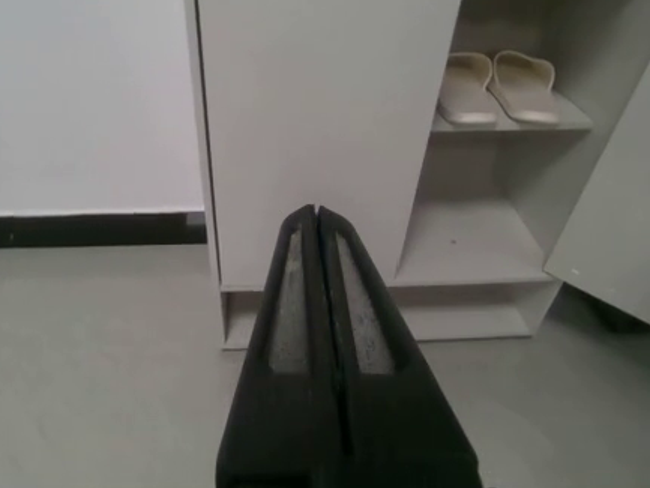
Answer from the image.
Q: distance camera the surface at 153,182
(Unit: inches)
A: 31.4 inches
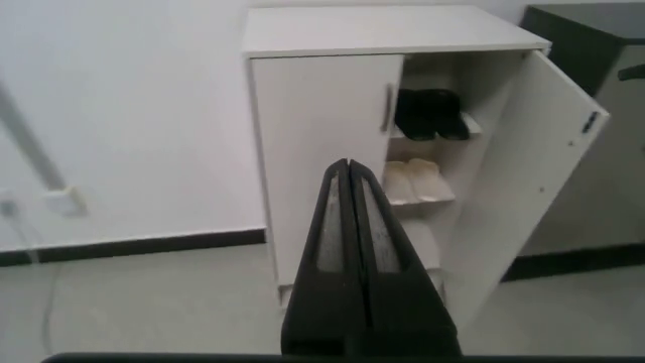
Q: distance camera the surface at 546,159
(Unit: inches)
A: 21.0 inches
